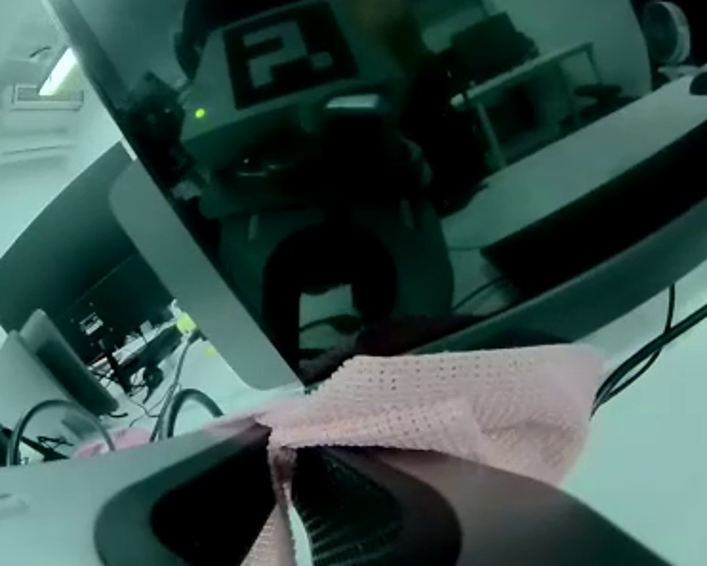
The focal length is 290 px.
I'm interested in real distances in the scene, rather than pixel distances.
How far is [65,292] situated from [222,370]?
48.5 centimetres

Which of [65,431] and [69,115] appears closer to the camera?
[65,431]

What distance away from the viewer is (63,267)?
447mm

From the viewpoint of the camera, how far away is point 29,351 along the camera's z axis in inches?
11.10

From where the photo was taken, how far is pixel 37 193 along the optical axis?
5.770ft

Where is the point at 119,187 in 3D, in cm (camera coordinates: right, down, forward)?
(-18.3, -7.8, 17.4)

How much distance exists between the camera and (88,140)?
2.032m

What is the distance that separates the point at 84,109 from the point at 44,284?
3117 mm

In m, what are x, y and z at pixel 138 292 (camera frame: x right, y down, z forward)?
(-0.464, 0.022, 0.512)

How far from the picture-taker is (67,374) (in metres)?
0.339

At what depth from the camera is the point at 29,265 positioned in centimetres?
41.1

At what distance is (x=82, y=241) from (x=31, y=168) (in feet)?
10.577

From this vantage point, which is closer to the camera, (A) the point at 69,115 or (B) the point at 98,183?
(B) the point at 98,183

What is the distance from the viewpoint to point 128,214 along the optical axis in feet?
0.601

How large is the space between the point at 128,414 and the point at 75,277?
0.355 m

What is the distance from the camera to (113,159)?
0.441 m

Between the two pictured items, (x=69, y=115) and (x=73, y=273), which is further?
(x=69, y=115)

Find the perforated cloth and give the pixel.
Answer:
(444,403)

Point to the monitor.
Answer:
(444, 54)
